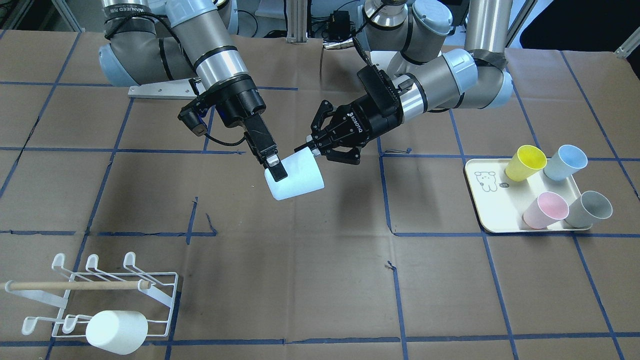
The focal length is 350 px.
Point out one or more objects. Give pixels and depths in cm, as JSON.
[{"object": "cream white ikea cup", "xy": [119, 331], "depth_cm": 58.9}, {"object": "yellow ikea cup", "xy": [527, 160], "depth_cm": 94.4}, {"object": "cream serving tray", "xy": [502, 202], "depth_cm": 92.3}, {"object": "pink ikea cup", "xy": [549, 208], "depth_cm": 87.7}, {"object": "grey ikea cup", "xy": [591, 207], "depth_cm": 88.0}, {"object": "white cup drying rack", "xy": [90, 291], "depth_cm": 76.7}]
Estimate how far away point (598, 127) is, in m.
1.082
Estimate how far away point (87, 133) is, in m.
0.972
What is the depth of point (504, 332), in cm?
76.6
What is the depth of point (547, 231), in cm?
88.2
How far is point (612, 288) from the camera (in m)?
0.826
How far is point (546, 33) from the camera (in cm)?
225.4
